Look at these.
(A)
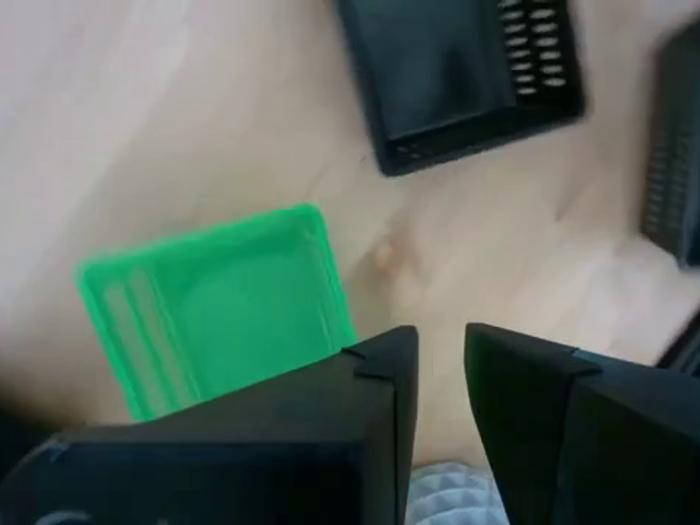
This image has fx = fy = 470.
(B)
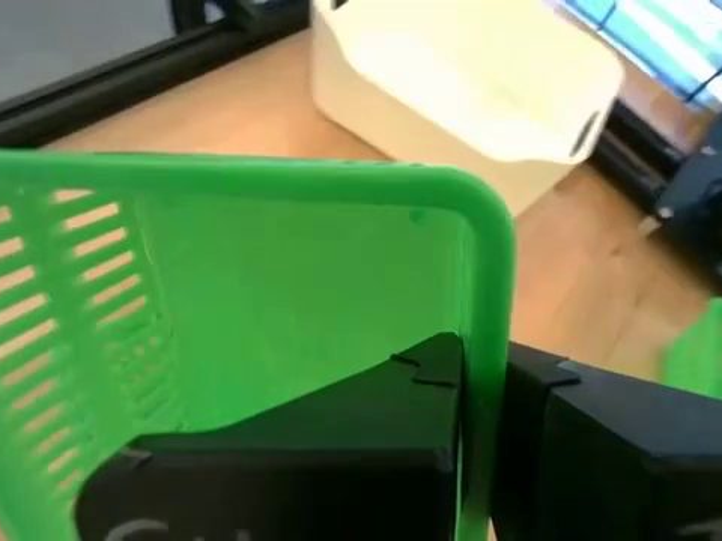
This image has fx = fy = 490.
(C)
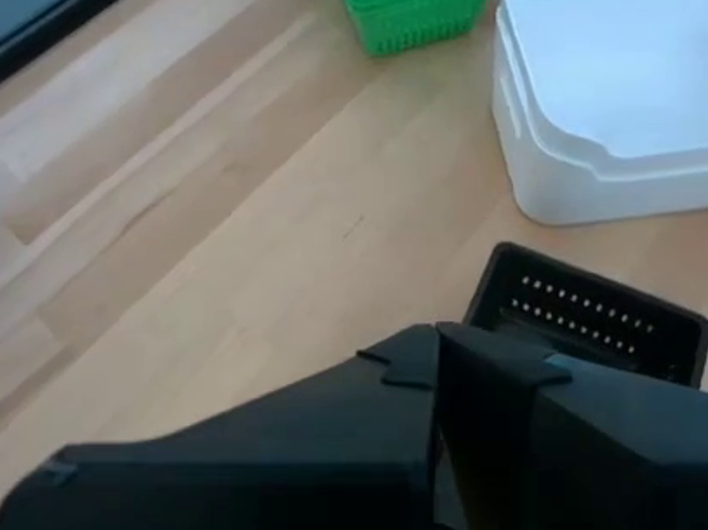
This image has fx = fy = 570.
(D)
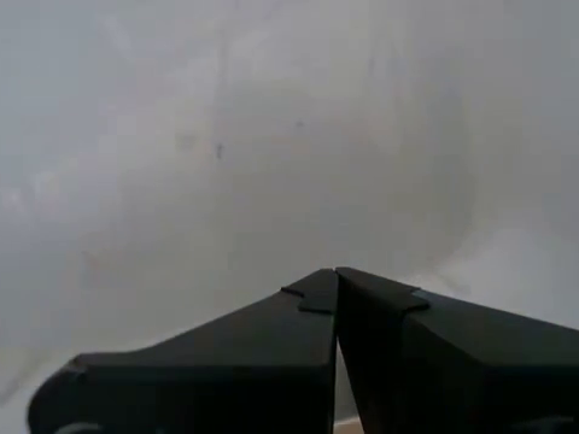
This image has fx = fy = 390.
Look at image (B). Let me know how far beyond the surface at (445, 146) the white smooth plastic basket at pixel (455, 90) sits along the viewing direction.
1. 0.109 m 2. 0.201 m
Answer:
1
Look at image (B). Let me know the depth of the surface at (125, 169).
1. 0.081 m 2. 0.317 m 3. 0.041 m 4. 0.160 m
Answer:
1
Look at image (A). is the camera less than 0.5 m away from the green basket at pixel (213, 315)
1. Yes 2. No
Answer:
1
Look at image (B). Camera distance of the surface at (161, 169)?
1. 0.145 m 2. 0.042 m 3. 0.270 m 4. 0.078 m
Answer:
4
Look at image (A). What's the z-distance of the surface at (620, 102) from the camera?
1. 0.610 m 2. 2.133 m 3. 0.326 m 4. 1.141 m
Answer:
3
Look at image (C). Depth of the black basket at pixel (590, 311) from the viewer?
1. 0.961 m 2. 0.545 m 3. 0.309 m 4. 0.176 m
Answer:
3
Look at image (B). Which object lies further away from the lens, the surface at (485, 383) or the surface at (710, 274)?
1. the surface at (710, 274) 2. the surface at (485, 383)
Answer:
1
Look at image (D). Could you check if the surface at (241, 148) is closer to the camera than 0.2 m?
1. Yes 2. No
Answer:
1
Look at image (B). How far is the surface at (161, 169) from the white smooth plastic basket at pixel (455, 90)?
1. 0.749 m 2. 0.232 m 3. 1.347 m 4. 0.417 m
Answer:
4
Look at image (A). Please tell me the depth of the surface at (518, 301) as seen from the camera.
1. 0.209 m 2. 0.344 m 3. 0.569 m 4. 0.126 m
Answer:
2
